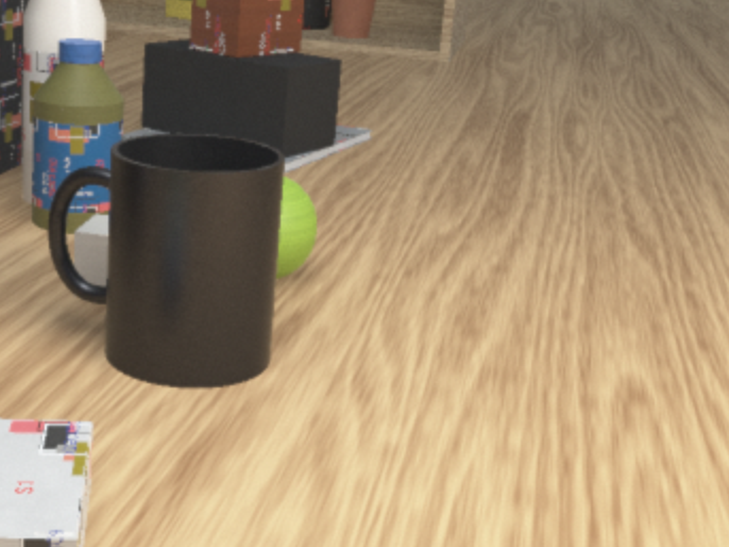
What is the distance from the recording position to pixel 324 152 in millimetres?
1081

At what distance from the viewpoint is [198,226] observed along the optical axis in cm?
54.3

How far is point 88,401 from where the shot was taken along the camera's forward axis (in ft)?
1.781

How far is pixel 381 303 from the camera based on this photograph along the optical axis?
71.5 centimetres

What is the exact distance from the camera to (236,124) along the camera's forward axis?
1.036 meters

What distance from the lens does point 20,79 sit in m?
0.929

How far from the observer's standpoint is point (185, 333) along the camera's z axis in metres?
0.559

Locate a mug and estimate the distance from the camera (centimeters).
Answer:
(183,256), 54.7 centimeters

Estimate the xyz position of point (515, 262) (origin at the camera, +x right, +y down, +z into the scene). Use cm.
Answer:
(10.1, -0.8, 82.0)

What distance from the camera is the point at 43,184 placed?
78.1 cm

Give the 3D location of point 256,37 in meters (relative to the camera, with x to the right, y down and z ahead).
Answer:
(-0.098, -0.212, 1.036)
